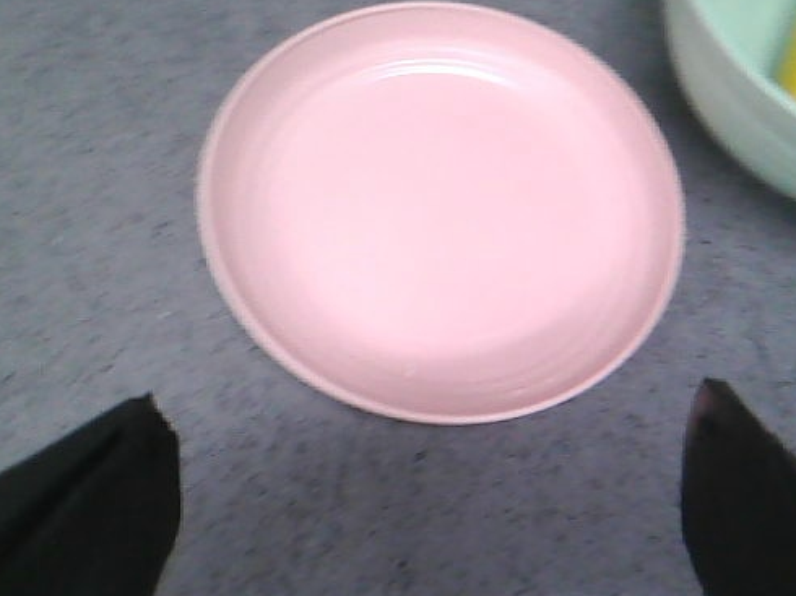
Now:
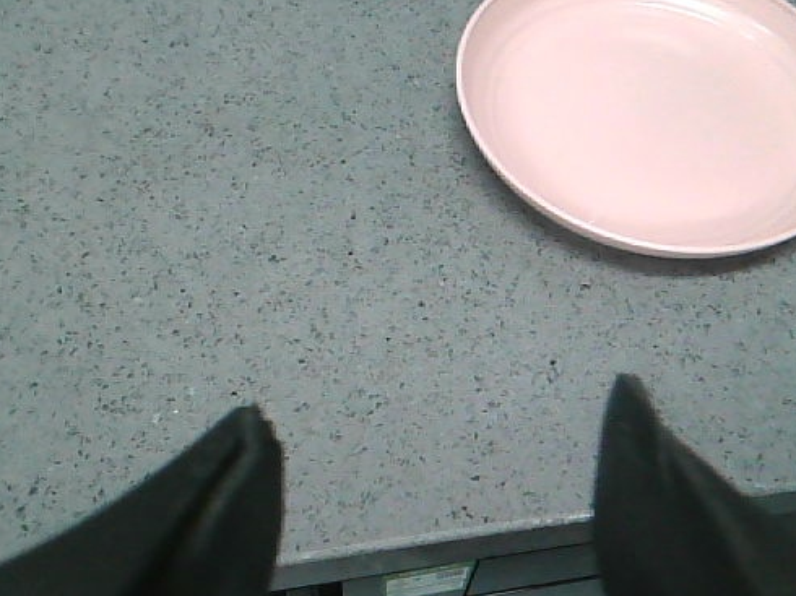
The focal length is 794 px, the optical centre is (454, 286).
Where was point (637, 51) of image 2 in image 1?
[423, 125]
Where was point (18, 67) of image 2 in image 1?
out of view
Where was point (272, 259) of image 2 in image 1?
hidden
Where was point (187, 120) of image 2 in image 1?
out of view
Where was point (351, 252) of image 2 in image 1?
hidden
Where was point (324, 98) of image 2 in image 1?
[65, 282]
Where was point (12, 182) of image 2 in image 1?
out of view
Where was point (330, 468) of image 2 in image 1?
out of view
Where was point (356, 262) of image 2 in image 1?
hidden
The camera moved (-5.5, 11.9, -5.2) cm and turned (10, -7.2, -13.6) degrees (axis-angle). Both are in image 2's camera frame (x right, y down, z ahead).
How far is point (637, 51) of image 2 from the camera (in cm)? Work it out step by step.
In image 1: (423, 125)
Lens distortion: small
With the camera's turn undone = (423, 125) rotated by (-10, 7.2, 13.6) degrees = (544, 273)
Shift in y = 273 - 51 = 222 px
Pixels from centre = 273 - 286 = -13 px
Depth = (focal length * move down - pixels from centre * move ahead) / shift = (794 * 11.9 - (-13) * (-5.2)) / 222 = (9448.6 - 67.6) / 222 = 9381 / 222 = 42.3 cm
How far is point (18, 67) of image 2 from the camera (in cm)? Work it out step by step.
In image 1: out of view, so can't triangulate
Estimated depth: about 39.9 cm
